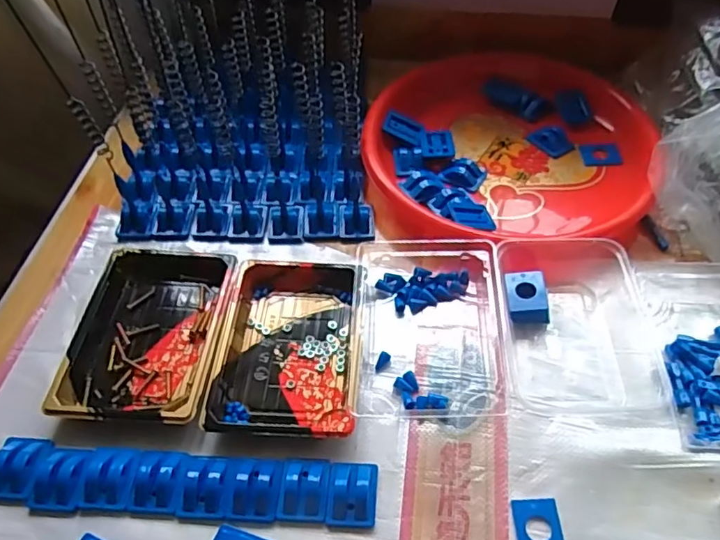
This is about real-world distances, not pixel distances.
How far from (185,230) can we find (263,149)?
0.122 meters

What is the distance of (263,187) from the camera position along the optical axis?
1.929 feet

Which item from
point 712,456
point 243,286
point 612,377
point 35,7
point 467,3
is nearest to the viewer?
point 712,456

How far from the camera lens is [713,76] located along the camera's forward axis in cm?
53.1

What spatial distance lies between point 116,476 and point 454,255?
12.57 inches

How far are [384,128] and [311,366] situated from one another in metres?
0.299

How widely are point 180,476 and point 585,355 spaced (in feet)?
1.092

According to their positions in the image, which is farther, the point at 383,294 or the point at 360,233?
the point at 360,233

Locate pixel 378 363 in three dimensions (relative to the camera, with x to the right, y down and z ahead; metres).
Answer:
(0.016, 0.078, 0.453)

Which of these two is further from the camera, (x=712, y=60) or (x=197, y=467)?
(x=712, y=60)

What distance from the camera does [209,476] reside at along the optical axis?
1.255 ft

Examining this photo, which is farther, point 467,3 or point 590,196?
point 467,3

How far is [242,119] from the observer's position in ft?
1.958

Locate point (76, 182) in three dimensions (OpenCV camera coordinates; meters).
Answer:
(-0.298, -0.088, 0.619)

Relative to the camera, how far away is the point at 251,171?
2.001ft

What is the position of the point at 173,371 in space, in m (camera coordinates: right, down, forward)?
(-0.151, 0.084, 0.457)

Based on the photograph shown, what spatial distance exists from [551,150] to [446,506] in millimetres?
412

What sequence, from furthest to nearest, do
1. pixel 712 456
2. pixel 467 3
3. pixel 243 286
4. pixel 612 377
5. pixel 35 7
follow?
pixel 467 3 → pixel 35 7 → pixel 243 286 → pixel 612 377 → pixel 712 456

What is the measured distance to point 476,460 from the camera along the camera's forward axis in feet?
1.291

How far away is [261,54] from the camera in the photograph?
23.05 inches

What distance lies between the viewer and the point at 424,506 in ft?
1.230

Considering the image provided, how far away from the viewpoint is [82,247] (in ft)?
1.808

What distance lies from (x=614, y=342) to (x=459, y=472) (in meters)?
0.183
